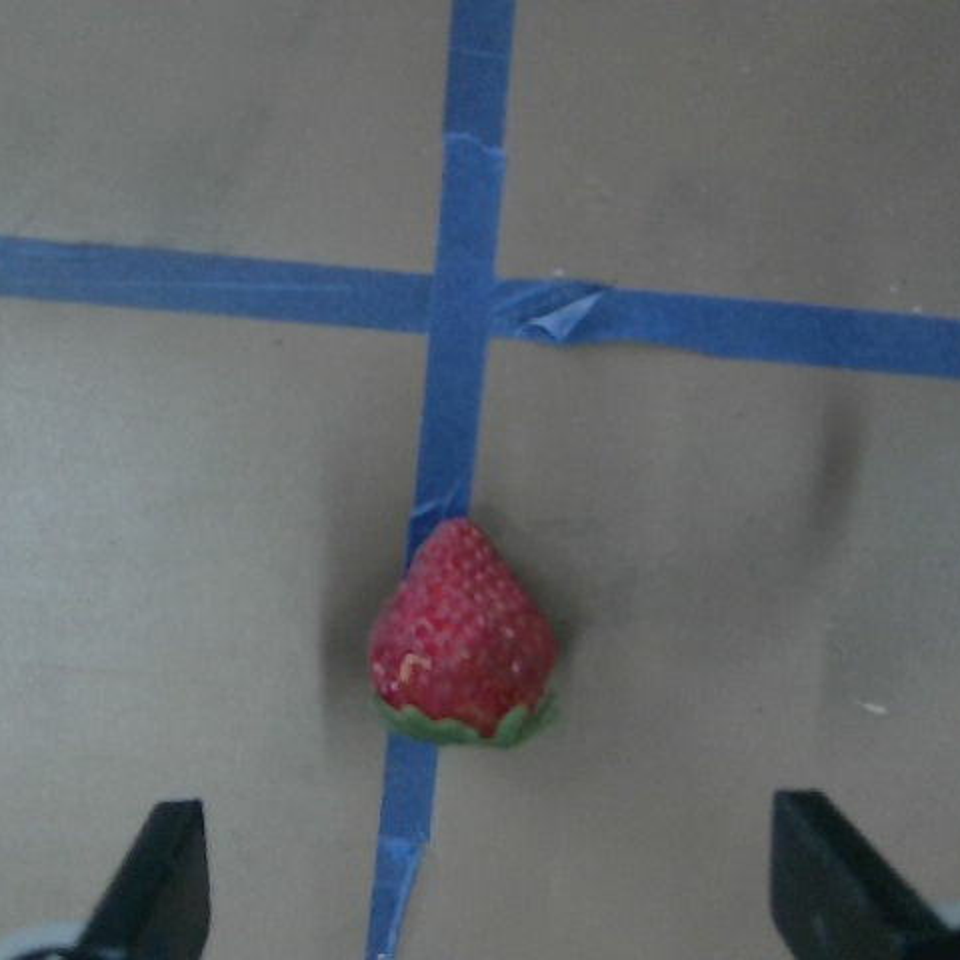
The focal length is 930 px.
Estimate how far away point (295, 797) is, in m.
0.18
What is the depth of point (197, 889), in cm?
14.1
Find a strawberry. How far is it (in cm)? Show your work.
Location: (461, 641)
Edges: (459, 741), (469, 521)
Span in pixels = sqrt((469 - 459)^2 + (741 - 521)^2) = 220 px
Actual span ≈ 3.6 cm
Distance = focal length * actual span / span in pixels = 930 * 3.6 / 220 = 15.2 cm
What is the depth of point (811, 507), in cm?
16.3
